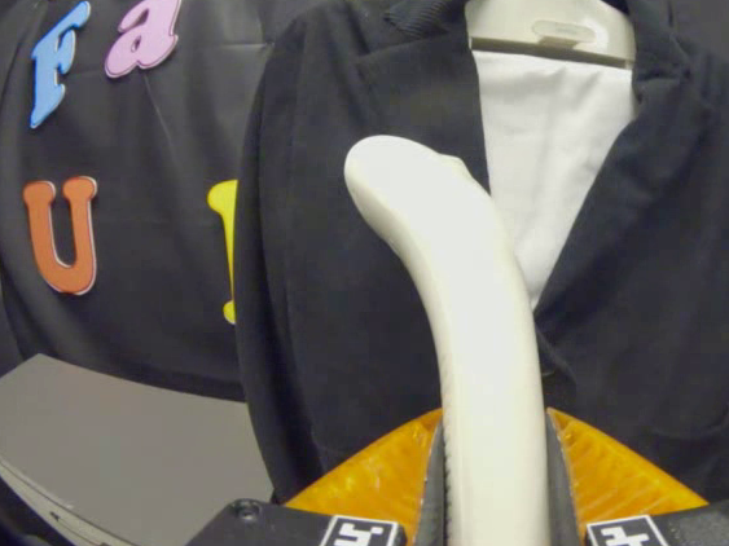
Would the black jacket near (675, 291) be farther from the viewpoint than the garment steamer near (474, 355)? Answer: yes
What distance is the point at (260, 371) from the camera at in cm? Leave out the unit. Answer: 29.3
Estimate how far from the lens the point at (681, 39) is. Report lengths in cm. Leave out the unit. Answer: 21.1
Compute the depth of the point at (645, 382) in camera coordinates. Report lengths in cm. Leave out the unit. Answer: 23.3
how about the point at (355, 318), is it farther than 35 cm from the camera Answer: no
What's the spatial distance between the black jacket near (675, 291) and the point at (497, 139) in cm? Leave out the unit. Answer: 16.8
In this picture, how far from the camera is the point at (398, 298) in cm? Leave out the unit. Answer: 23.1
